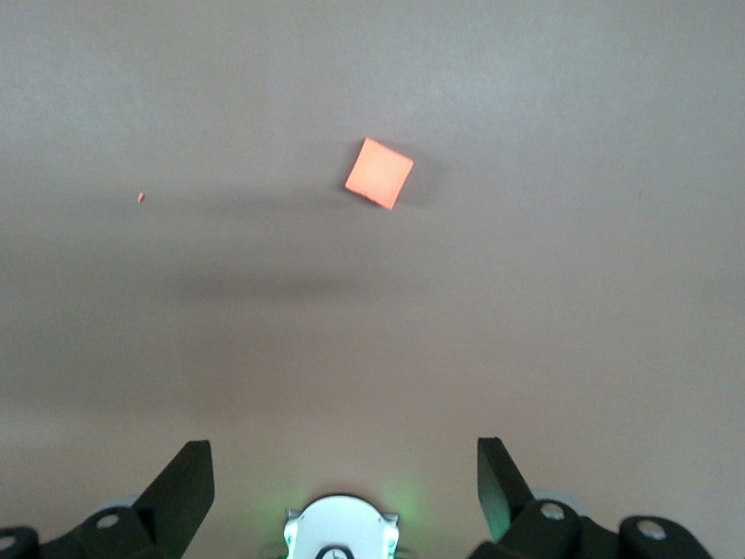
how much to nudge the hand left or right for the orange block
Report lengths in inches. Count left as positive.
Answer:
-0.8
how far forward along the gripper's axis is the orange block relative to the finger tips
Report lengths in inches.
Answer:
15.4
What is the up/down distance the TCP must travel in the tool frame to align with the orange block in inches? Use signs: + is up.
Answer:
5.8
